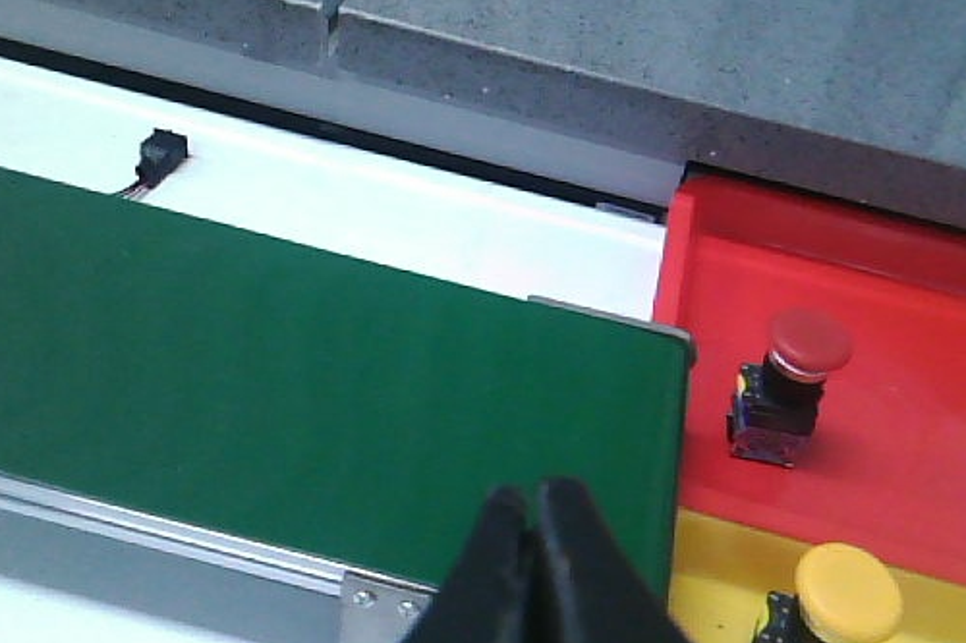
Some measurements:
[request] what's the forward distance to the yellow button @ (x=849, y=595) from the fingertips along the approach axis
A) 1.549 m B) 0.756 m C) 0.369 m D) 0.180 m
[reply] D
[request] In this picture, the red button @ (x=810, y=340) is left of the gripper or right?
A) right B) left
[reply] A
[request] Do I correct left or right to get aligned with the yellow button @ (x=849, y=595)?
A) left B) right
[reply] B
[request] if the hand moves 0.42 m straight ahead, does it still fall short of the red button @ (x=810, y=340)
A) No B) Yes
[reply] A
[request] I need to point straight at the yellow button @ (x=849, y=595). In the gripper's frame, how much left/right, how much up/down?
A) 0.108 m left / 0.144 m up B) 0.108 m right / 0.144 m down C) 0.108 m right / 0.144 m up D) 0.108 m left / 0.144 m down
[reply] B
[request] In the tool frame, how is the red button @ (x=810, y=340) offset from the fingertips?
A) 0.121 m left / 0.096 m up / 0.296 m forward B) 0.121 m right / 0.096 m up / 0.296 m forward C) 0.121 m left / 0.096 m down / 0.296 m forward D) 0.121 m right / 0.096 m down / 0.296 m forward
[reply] D
